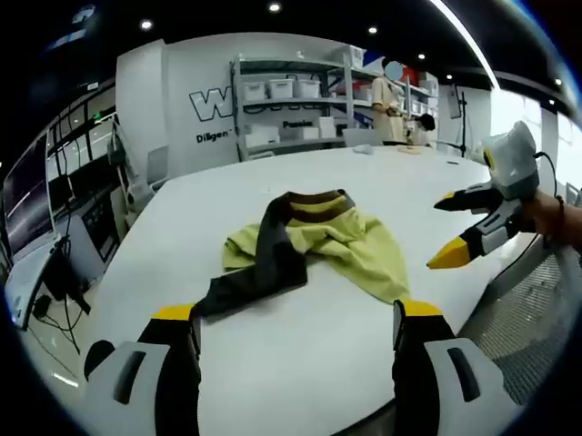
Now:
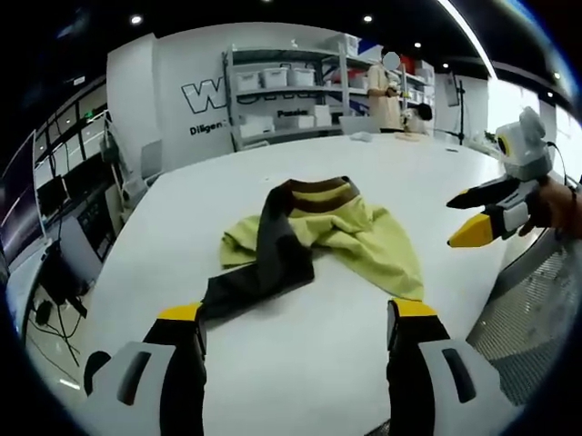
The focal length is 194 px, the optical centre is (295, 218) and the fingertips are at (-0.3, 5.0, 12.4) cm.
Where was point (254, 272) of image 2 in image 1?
[252, 275]
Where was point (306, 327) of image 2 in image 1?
[297, 325]
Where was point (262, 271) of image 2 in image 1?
[259, 274]
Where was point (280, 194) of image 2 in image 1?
[279, 205]
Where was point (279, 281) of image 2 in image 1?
[275, 283]
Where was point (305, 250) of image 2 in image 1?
[299, 256]
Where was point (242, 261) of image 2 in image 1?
[242, 264]
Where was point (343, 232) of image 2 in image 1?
[336, 241]
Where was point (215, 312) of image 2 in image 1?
[216, 307]
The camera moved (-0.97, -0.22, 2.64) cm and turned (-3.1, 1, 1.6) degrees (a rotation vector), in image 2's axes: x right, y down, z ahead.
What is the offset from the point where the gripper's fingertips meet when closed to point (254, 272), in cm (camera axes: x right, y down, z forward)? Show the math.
Same point in image 1: (252, 275)
Lens distortion: small
Without the rotation = (252, 275) rotated by (3.1, -1, -1.6) degrees = (251, 265)
Parallax in y = 265 − 272 = -7 px, too small to triangulate
Depth by eye ≈ 22.4 cm
Right of the camera ≈ -5.0 cm
Down from the camera ≈ 6.6 cm
From the fingertips = (right, down, depth) − fingertips = (-5.0, 6.6, 22.4) − (-0.3, 5.0, 12.4) = (-4.7, 1.6, 10.0) cm
Would the fingertips close on that exact spot? no
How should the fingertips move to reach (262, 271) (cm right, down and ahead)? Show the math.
Same point in image 1: (259, 274)
Lens distortion: small
Without the rotation = (259, 274) rotated by (3.1, -1, -1.6) degrees = (257, 264)
Parallax in y = 264 − 271 = -7 px, too small to triangulate
Depth by eye ≈ 20.4 cm
Right of the camera ≈ -3.6 cm
Down from the camera ≈ 5.8 cm
From the fingertips = (right, down, depth) − fingertips = (-3.6, 5.8, 20.4) − (-0.3, 5.0, 12.4) = (-3.3, 0.8, 8.0) cm
Would the fingertips close on that exact spot? no
